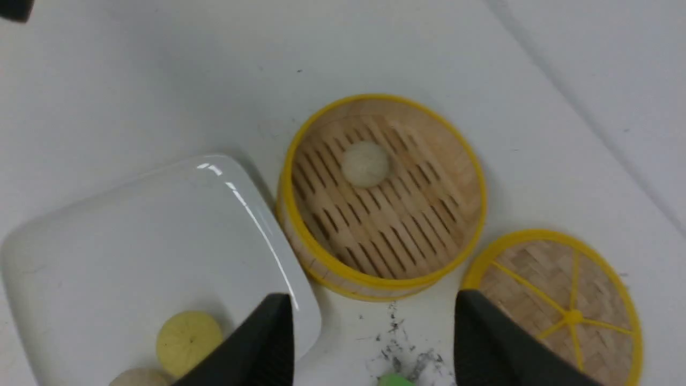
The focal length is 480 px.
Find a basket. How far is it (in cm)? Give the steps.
Location: (379, 237)
Edges: (333, 103), (427, 286)
Apparent span = sqrt((427 - 333)^2 + (286 - 103)^2) = 206 px
Actual span: about 22.1 cm
Distance = focal length * actual span / apparent span = 480 * 22.1 / 206 = 51.5 cm
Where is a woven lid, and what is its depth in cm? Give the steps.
Location: (542, 275)
Edges: (493, 243), (641, 350)
Apparent span = sqrt((641 - 493)^2 + (350 - 243)^2) = 183 px
Actual span: about 19.9 cm
Distance = focal length * actual span / apparent span = 480 * 19.9 / 183 = 52.2 cm
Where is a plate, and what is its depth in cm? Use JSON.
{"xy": [168, 247], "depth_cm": 48.7}
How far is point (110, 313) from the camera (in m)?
0.451
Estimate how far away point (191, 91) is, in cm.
57.4
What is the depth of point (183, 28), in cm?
60.8
